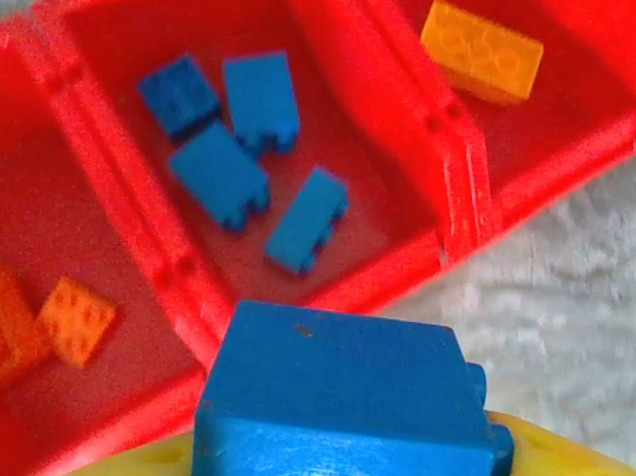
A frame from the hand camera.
Prompt: To grasp the yellow block at pixel 486,60, what opening width is needed, in m? Just the number.
Response: 0.038

Prompt: check: width of the blue brick at pixel 261,102 < 0.077 m? Reply YES or NO.
Response: YES.

Prompt: In the real world, how long is the yellow block at pixel 486,60, in m? Just the number.
Response: 0.064

Prompt: what is distance of the yellow block at pixel 486,60 to the camera
(in m) Just the number.
Response: 0.287

